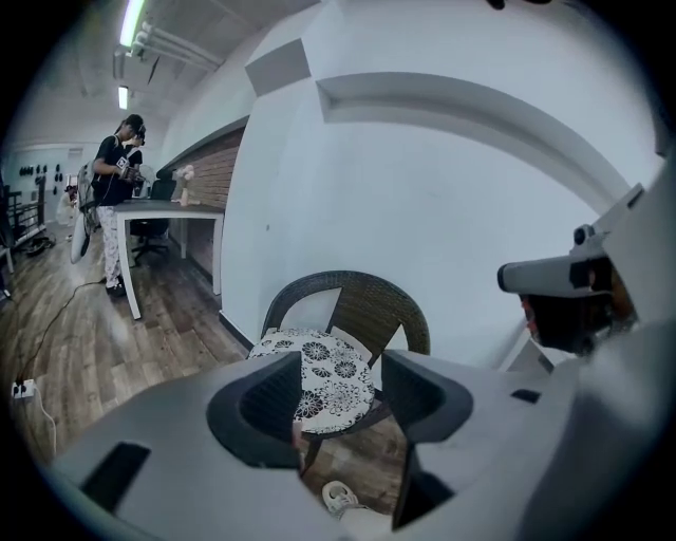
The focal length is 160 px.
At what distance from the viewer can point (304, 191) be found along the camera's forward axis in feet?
2.360

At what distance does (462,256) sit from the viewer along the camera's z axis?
0.509 m

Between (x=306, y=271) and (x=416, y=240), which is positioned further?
(x=306, y=271)

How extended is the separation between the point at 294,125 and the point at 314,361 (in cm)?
92.5

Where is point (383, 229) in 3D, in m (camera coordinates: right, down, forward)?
(0.174, -0.163, 0.616)

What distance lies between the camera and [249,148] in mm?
633

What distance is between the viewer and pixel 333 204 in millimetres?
687

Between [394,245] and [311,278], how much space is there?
1.203 ft

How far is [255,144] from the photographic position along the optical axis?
24.18 inches

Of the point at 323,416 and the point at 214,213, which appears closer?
the point at 323,416

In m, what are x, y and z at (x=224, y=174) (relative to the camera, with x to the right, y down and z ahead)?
(-1.016, -0.837, 1.088)

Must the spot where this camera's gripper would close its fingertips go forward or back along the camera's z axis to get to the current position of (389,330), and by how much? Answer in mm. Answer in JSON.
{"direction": "forward", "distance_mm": 440}

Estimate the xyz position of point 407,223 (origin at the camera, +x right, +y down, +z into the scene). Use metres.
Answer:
(0.257, -0.181, 0.576)

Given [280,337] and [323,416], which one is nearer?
[323,416]

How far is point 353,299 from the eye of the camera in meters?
0.654

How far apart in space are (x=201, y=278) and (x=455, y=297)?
2147mm

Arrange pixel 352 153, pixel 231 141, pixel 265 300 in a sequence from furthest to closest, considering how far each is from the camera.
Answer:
1. pixel 231 141
2. pixel 265 300
3. pixel 352 153

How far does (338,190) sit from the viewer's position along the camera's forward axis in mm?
667

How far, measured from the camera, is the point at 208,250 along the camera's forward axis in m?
1.322

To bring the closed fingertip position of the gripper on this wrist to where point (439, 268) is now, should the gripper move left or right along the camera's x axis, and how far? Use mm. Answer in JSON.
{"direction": "right", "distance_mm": 370}

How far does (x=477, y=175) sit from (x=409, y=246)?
390 mm

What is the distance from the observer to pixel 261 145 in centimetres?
59.7

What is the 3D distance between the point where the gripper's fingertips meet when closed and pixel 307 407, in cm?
37.9

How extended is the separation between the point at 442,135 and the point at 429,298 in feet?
2.161

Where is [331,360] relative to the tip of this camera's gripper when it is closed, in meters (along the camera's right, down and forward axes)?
(-0.042, 0.275, 0.421)

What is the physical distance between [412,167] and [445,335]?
69.6cm

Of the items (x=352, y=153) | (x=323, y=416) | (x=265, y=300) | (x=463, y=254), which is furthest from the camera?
(x=265, y=300)
